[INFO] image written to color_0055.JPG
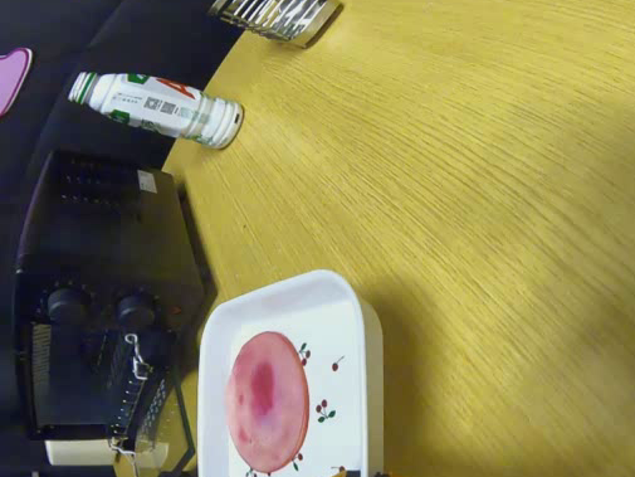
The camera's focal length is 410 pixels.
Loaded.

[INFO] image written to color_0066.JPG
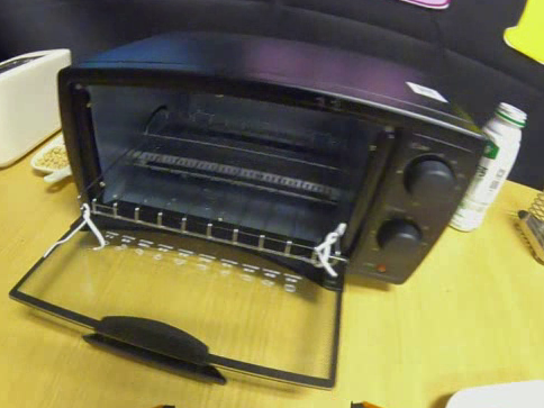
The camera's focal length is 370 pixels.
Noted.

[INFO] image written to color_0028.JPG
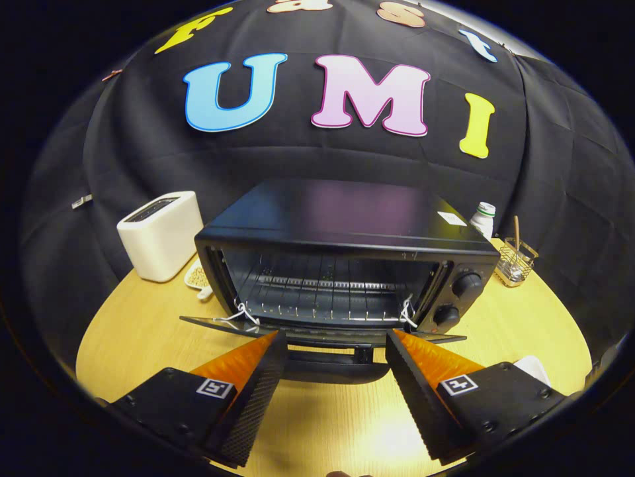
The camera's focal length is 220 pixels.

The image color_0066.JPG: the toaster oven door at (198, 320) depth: 28.0 centimetres.
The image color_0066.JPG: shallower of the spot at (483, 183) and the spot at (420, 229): The spot at (420, 229).
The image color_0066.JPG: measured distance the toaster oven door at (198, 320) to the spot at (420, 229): 20.3 centimetres.
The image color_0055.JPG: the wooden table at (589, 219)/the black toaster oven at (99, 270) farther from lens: The black toaster oven.
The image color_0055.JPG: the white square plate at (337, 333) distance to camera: 17.9 centimetres.
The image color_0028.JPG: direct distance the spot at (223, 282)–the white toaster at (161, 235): 23.2 centimetres.
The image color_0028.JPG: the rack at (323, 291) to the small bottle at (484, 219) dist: 34.4 centimetres.
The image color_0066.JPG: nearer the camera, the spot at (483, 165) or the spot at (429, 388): The spot at (429, 388).
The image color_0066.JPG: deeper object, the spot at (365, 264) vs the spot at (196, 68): The spot at (365, 264).
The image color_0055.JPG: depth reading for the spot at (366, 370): 14.0 centimetres.
